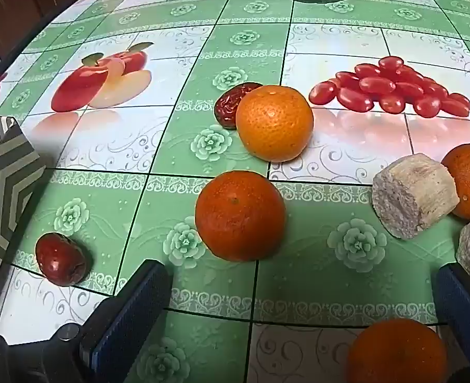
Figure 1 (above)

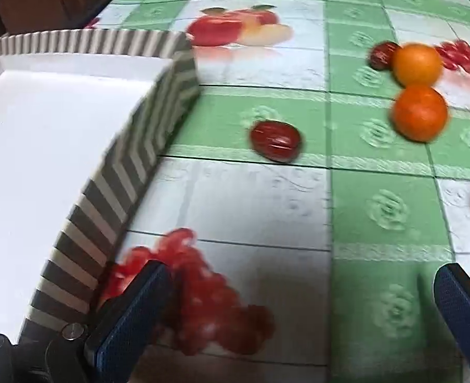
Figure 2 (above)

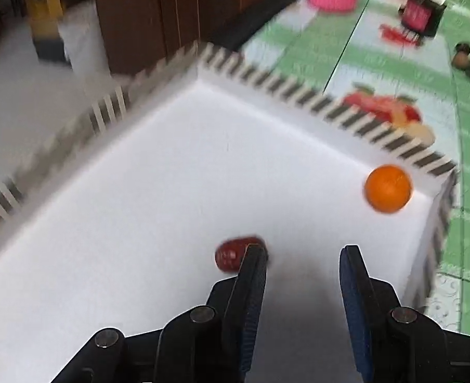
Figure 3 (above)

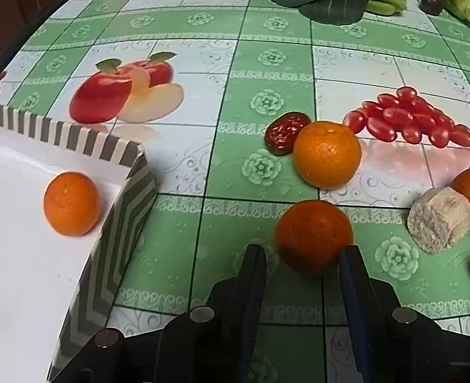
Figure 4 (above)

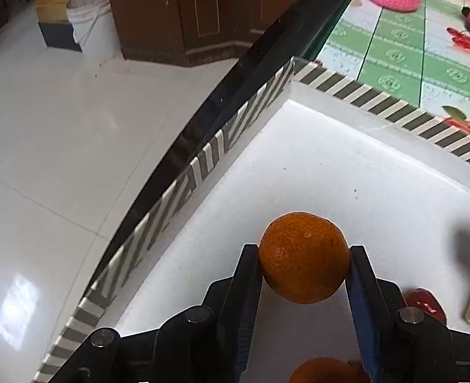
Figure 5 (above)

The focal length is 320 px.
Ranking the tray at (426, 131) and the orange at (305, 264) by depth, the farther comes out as the tray.
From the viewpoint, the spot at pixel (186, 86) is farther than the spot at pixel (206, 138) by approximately 118.7 cm.
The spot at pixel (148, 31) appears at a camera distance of 137.1 cm.
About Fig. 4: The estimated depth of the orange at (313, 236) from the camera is 12.2 cm.
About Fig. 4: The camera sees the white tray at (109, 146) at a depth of 14.4 cm.
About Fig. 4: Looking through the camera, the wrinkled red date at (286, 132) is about 16.5 cm away.
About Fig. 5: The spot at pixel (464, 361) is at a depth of 5.4 cm.
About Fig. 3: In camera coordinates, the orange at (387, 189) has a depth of 18.1 cm.
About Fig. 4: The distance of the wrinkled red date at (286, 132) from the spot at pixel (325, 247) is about 6.9 cm.
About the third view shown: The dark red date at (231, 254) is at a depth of 16.2 cm.
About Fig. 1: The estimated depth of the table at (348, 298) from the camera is 10.6 cm.
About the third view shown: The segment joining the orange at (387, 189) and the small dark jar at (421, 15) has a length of 33.2 cm.
